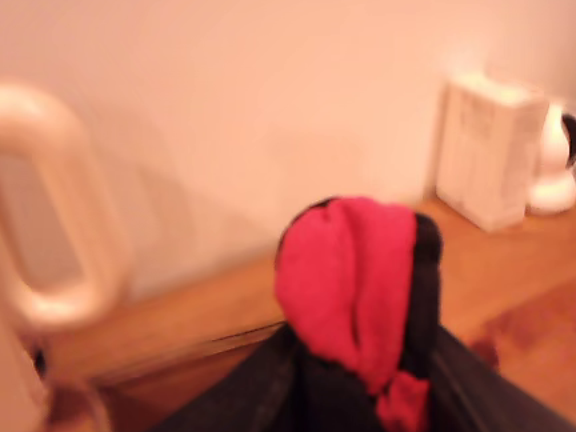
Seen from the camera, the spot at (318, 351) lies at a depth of 0.096 m.
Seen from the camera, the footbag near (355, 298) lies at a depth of 0.098 m.
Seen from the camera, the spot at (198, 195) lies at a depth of 0.536 m.
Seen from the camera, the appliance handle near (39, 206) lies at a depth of 0.383 m.
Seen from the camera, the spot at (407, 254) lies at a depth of 0.098 m.
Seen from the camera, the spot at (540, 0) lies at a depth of 0.614 m.
